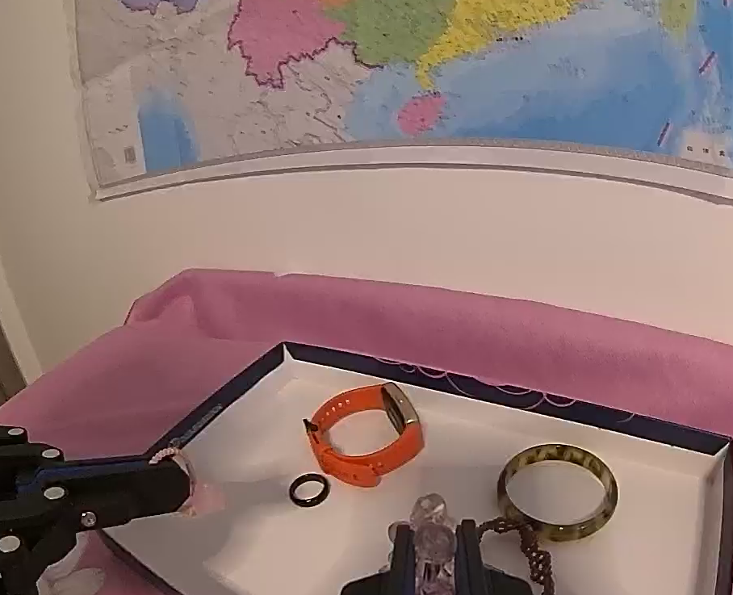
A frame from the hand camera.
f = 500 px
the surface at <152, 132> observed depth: 51.4 centimeters
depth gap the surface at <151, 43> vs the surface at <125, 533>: 21.6 centimeters
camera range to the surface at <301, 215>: 43.7 centimeters
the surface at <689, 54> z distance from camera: 22.1 centimeters
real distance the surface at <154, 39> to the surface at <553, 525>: 57.1 centimeters
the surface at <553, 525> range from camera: 19.8 centimeters
